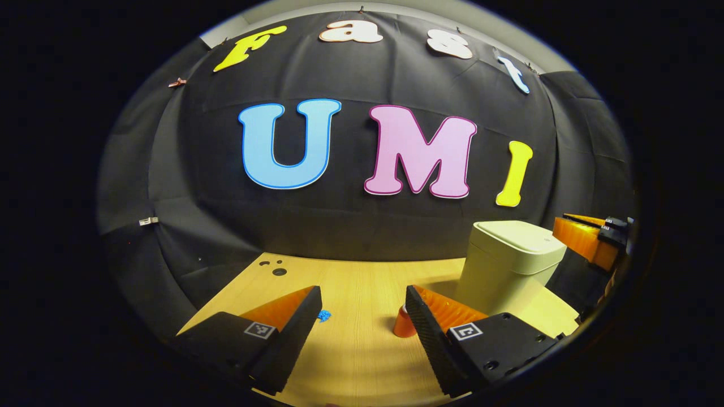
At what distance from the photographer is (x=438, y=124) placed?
49.2cm

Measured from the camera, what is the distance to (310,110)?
1.511ft

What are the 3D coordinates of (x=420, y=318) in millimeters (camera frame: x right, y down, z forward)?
(40, 87, 100)

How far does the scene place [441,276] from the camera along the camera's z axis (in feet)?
1.915

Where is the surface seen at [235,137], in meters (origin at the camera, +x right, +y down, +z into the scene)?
(-0.433, -0.273, 0.454)

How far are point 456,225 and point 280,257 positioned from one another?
27.73 inches

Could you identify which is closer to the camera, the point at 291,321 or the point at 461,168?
the point at 291,321

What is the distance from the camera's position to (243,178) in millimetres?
502

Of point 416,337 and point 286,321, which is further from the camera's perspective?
point 416,337

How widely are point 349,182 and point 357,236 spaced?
0.209m

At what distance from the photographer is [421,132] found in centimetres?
49.6

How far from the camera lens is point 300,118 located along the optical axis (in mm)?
468

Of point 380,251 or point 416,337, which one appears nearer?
point 416,337

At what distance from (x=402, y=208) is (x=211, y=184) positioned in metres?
0.696

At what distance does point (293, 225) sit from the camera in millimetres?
588

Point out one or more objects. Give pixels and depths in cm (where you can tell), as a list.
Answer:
- small blue crumpled paper (323, 315): 39.3 cm
- orange pop can (404, 324): 30.3 cm
- wooden table (350, 350)
- cream desktop bin (509, 265): 22.0 cm

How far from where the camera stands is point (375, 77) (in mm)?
441

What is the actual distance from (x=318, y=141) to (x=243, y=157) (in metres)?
0.259
